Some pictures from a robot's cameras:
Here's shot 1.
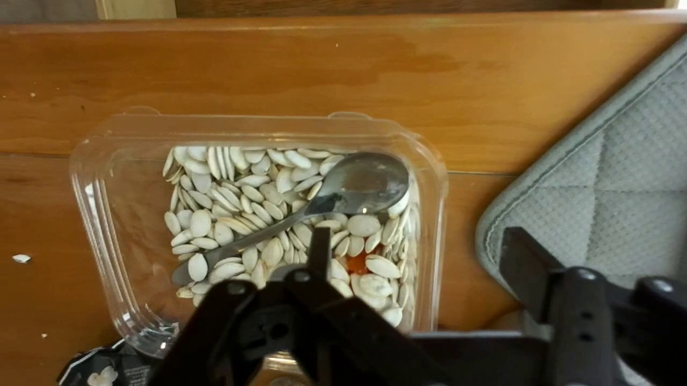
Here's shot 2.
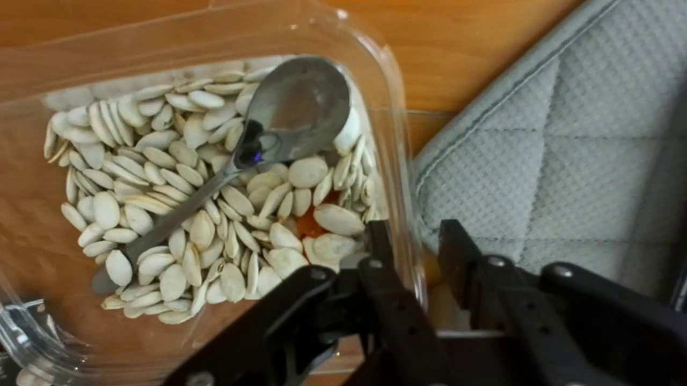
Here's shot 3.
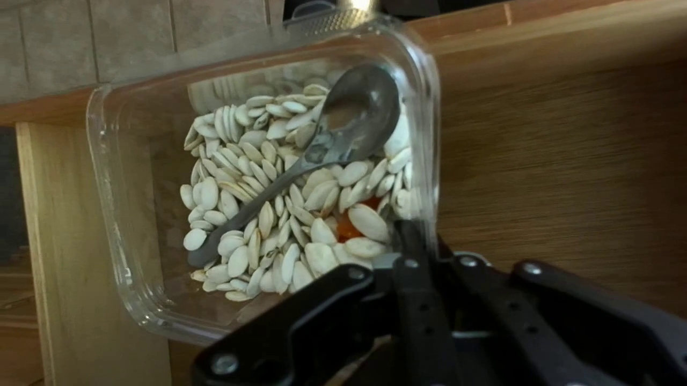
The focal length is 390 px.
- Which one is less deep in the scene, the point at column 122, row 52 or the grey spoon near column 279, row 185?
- the grey spoon near column 279, row 185
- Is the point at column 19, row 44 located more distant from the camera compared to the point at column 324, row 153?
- yes
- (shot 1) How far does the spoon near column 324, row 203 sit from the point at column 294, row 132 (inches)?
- roughly 2.0 inches
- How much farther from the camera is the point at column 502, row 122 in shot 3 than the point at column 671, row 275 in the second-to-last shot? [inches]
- 4.7 inches
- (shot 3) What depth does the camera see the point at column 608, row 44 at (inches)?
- roughly 8.2 inches
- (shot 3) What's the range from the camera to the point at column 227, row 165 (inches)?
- roughly 8.3 inches
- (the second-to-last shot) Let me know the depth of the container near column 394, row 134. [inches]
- roughly 6.9 inches
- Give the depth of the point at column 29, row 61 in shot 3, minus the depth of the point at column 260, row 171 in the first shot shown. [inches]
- 46.2 inches
